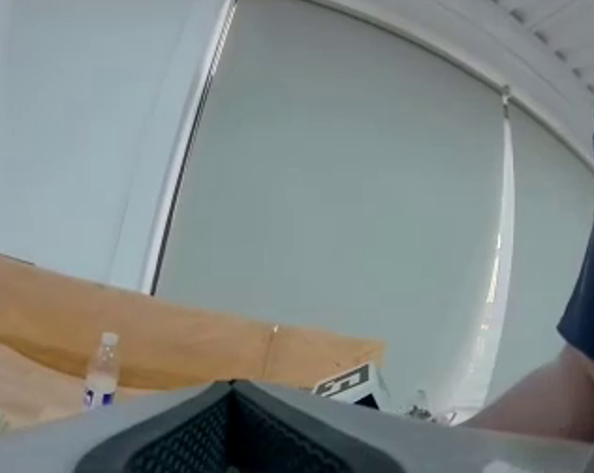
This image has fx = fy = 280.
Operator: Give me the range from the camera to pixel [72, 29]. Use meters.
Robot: 0.750 m from the camera.
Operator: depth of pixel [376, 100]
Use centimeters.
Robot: Roughly 132.1 cm from the viewpoint.
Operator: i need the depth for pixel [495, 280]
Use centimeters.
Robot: It's about 148.5 cm away.
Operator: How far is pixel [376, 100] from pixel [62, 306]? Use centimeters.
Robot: That's roughly 154.7 cm.
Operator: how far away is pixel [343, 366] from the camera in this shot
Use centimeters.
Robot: Depth: 92.1 cm.
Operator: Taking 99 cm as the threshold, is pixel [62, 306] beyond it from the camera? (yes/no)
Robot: No
